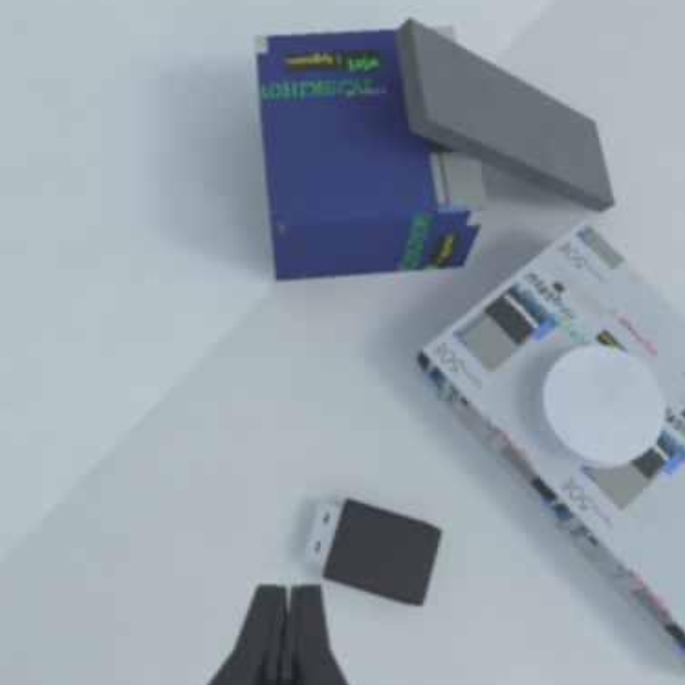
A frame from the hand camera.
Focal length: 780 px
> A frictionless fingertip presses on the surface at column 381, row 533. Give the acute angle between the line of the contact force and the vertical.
~0 deg.
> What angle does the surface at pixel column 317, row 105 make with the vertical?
~90 deg.
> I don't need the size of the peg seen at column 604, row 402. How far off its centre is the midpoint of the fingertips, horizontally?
~13.6 cm.
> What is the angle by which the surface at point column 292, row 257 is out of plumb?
~0 deg.
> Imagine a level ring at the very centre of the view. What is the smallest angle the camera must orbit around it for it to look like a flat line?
~68 deg.
